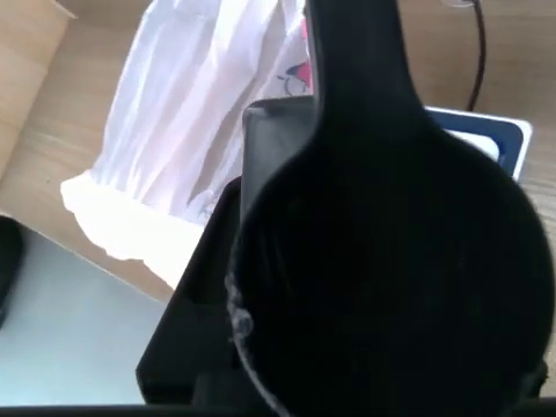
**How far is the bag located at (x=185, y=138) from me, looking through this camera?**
around 39.5 centimeters

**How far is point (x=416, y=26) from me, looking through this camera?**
around 36.1 centimeters

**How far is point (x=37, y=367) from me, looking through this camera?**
around 139.1 centimeters

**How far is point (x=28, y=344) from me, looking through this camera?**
around 144.4 centimeters

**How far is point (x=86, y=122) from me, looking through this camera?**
around 51.3 centimeters

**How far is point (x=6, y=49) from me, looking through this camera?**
around 53.7 centimeters

